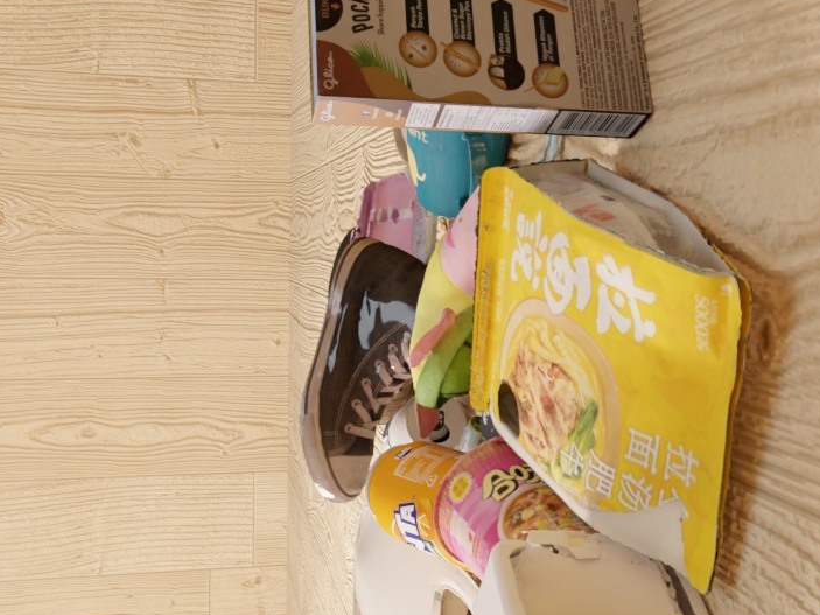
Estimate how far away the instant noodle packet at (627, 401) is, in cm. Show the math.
Edge pixels: (487, 170), (707, 590)
Physical span across the view: about 25.2 cm
Span in the image = sqrt((707 - 487)^2 + (590 - 170)^2) = 474 px
Focal length: about 1070 px
Distance = focal length * physical span / span in the image = 1070 * 25.2 / 474 = 56.9 cm
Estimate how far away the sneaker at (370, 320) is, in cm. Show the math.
Edge pixels: (381, 241), (359, 426)
Physical span across the view: about 20.7 cm
Span in the image = sqrt((381 - 359)^2 + (426 - 241)^2) = 186 px
Distance = focal length * physical span / span in the image = 1070 * 20.7 / 186 = 119.1 cm
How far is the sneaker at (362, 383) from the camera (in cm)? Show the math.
Edge pixels: (389, 243), (328, 499)
Physical span across the view: about 22.8 cm
Span in the image = sqrt((389 - 328)^2 + (499 - 243)^2) = 263 px
Distance = focal length * physical span / span in the image = 1070 * 22.8 / 263 = 92.8 cm
